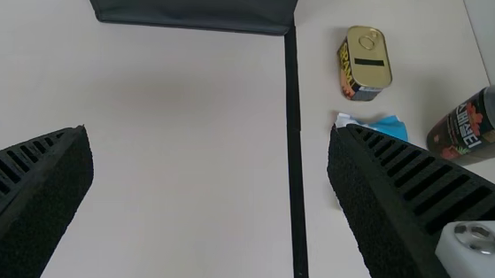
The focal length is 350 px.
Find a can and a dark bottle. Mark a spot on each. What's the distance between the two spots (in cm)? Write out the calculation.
Can: pixel (363, 55), depth ≈ 47.6 cm
Dark bottle: pixel (479, 131), depth ≈ 38.2 cm
Difference across the image ≈ 13.8 cm
Depth difference = 47.6 − 38.2 = 9.4 cm
Straight-line distance = √(difference across the image² + depth difference²) = √(13.8² + 9.4²) = 16.7 cm
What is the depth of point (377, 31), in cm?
49.3
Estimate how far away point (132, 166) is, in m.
0.436
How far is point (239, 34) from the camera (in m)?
0.531
